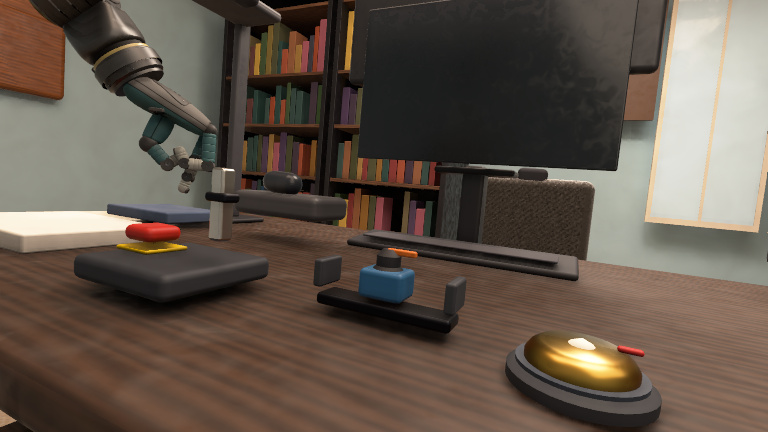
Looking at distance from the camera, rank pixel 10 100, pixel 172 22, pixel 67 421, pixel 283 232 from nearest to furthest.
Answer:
pixel 67 421 → pixel 283 232 → pixel 10 100 → pixel 172 22

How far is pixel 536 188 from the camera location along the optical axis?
1617mm

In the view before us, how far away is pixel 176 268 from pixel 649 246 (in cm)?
294.7

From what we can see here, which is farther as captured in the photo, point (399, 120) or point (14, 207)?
point (14, 207)

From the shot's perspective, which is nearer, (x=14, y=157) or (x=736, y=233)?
(x=14, y=157)

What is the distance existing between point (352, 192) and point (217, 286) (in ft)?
8.22

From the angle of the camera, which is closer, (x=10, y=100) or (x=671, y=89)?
(x=10, y=100)

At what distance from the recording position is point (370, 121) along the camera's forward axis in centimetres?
93.2

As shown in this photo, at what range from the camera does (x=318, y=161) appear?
8.601 ft

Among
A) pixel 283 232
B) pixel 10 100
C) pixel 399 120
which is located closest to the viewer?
pixel 399 120

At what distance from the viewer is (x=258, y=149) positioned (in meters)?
2.92

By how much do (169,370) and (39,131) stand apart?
2792mm

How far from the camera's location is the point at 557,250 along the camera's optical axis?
5.214ft

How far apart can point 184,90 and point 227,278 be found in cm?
317.8

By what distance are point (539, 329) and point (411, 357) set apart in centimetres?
16.9

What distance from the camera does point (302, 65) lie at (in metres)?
2.73

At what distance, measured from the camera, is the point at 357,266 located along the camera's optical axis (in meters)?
0.65

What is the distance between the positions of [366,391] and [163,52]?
334.7cm

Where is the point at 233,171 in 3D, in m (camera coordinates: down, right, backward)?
(-0.045, -0.154, -0.400)

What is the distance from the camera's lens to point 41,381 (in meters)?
0.24

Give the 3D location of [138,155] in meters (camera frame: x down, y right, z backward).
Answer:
(-0.432, -1.752, -2.794)

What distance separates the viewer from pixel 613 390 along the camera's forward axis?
245 millimetres

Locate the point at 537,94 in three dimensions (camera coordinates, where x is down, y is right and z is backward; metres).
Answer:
(-0.240, 0.303, -0.774)
